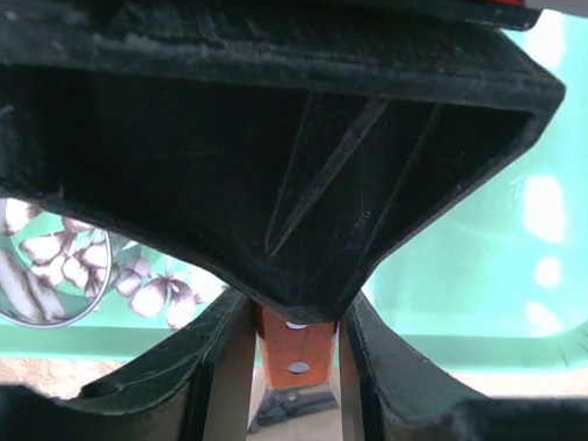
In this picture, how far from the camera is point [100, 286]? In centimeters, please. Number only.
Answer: 26.9
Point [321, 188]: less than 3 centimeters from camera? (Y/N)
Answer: N
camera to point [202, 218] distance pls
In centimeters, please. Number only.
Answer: 8.0
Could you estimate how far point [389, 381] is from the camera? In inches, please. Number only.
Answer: 3.0
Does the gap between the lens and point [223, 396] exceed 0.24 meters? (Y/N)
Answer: N
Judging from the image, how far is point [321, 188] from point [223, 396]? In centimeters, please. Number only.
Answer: 4.8
